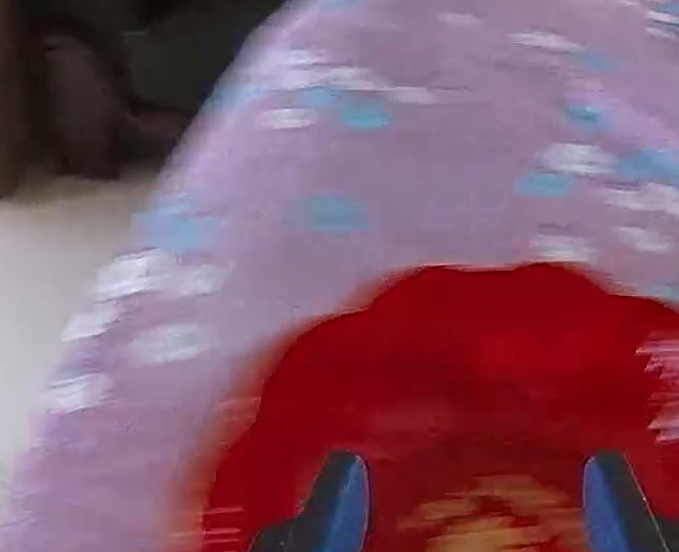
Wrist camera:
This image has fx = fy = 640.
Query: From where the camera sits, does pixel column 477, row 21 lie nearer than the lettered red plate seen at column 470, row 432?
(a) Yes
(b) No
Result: b
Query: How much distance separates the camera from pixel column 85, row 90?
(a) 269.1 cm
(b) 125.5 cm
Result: b
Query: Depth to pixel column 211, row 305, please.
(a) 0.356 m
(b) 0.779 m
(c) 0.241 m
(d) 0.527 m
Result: c
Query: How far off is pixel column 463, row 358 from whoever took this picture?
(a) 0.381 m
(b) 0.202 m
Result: b
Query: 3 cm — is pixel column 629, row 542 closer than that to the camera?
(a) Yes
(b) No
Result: b
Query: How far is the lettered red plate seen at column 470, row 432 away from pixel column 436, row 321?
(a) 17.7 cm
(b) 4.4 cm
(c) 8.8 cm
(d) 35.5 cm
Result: b
